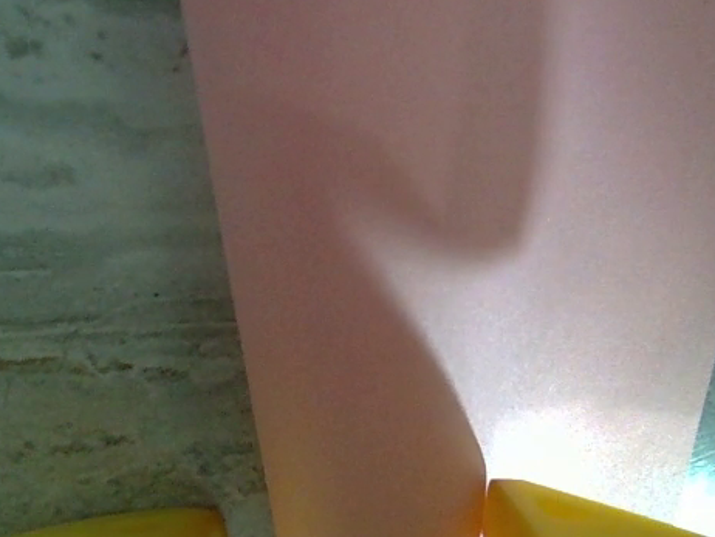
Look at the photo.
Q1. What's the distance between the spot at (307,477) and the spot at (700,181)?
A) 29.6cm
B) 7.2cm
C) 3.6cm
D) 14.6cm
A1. B)

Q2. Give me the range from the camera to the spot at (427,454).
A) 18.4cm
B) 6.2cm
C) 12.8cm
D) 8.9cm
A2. D)

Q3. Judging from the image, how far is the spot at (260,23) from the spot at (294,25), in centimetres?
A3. 0.3cm.

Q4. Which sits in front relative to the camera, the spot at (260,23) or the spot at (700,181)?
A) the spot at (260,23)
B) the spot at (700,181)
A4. A)

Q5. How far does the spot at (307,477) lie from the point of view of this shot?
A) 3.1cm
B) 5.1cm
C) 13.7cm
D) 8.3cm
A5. D)

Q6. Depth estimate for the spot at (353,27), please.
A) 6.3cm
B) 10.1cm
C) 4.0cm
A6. A)

